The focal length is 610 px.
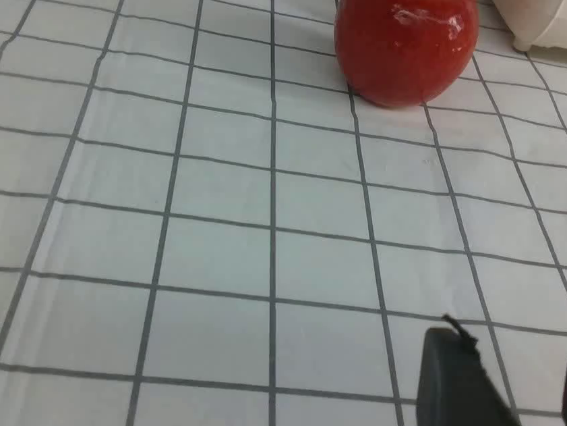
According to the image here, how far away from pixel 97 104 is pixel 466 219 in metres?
0.195

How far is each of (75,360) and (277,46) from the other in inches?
9.74

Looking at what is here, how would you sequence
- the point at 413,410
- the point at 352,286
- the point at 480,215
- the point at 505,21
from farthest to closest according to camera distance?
the point at 505,21
the point at 480,215
the point at 352,286
the point at 413,410

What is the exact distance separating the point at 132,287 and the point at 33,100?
0.402 ft

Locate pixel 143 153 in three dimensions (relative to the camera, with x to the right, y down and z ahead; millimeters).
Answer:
(-66, -28, 286)

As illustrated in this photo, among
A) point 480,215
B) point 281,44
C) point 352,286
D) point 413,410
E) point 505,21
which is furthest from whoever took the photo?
point 505,21

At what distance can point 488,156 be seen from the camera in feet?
1.169

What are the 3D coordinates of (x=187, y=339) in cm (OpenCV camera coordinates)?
(-3.4, 4.6, 21.8)

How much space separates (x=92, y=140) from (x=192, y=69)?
8.6 centimetres

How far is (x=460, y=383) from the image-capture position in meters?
0.095

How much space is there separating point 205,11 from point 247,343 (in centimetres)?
24.9

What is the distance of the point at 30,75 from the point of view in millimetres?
307

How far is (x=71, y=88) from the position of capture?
309 mm

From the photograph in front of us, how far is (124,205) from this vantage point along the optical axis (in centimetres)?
25.8

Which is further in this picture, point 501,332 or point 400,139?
point 400,139

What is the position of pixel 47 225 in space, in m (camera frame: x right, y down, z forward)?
(-0.093, 0.005, 0.241)

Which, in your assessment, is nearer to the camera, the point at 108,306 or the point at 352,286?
the point at 108,306

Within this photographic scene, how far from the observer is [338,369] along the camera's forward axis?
0.226 metres

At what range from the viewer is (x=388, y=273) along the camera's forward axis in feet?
0.880

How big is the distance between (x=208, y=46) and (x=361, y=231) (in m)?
0.157

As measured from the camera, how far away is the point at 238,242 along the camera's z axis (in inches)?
10.23

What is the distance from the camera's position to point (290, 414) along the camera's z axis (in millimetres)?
208

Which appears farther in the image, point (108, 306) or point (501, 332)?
point (501, 332)
